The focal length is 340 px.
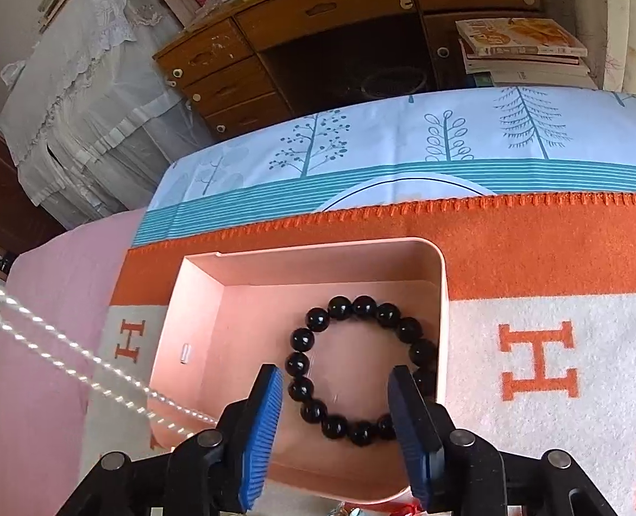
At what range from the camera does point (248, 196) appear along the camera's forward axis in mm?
320

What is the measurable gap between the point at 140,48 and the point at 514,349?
1400mm

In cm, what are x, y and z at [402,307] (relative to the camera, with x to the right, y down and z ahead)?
(5.2, 3.0, 19.6)

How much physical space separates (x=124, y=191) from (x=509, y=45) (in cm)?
160.6

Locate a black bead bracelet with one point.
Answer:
(358, 305)

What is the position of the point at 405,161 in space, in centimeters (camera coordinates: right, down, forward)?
(7.1, -8.1, 26.1)

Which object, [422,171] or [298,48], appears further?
[298,48]

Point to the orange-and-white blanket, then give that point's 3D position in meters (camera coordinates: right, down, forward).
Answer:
(564, 259), at (0.154, -0.004, 0.167)

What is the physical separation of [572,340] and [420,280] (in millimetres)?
102

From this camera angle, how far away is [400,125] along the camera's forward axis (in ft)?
0.941

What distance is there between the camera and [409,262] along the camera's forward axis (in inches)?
7.25

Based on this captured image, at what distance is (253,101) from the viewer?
1075mm

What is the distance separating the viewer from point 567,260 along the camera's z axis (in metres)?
0.166

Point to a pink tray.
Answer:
[320, 248]

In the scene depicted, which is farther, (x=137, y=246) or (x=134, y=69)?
(x=134, y=69)

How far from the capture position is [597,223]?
0.166m

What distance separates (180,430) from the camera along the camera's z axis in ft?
0.633

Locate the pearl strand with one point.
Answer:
(64, 335)

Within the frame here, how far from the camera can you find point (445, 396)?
161 millimetres

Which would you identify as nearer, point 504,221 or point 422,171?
point 504,221

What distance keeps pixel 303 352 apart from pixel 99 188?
1.712 m
